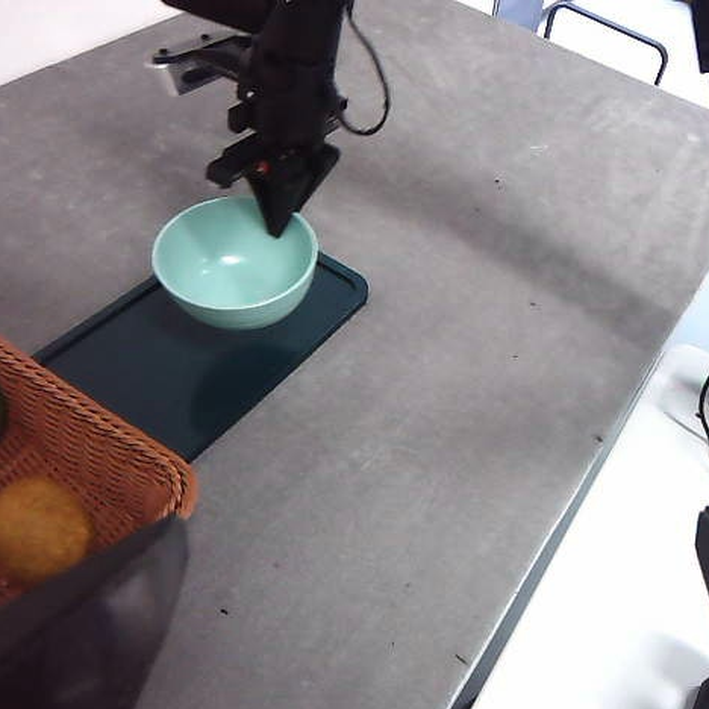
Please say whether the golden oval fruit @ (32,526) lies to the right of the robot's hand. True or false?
false
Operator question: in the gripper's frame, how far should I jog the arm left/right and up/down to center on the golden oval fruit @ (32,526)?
You'd move 25.1 cm to the left and 16.7 cm down.
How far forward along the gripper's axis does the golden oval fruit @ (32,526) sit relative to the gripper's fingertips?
About 25.3 cm along the axis.
